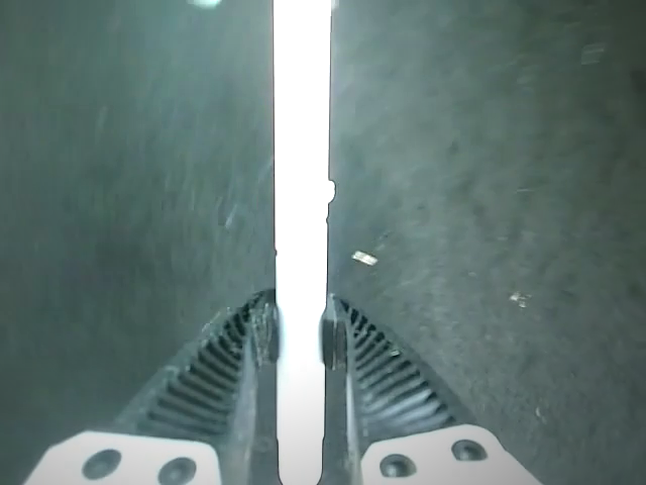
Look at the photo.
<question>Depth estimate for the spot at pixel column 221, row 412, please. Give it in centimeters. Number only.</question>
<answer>9.2</answer>
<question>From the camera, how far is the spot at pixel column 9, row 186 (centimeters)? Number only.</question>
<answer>19.5</answer>
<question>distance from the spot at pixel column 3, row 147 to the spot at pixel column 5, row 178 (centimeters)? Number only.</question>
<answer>1.3</answer>
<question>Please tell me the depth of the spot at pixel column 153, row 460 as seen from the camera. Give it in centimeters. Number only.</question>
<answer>7.4</answer>
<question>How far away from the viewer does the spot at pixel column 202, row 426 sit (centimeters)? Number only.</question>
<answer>8.8</answer>
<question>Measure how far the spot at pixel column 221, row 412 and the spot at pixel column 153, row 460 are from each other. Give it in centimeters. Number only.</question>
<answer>1.9</answer>
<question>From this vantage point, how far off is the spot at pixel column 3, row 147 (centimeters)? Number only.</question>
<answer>19.1</answer>
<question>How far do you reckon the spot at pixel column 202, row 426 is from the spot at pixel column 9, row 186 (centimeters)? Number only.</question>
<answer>16.8</answer>
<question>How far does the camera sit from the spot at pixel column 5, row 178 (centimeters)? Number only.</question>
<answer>19.5</answer>
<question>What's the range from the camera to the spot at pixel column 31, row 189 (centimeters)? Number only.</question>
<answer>19.7</answer>
